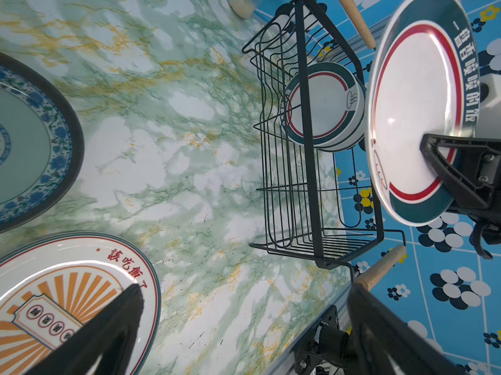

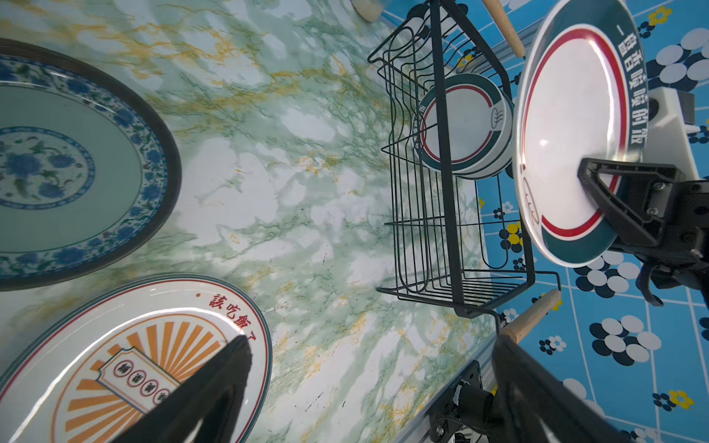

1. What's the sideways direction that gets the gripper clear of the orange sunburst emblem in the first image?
right
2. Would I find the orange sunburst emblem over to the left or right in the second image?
left
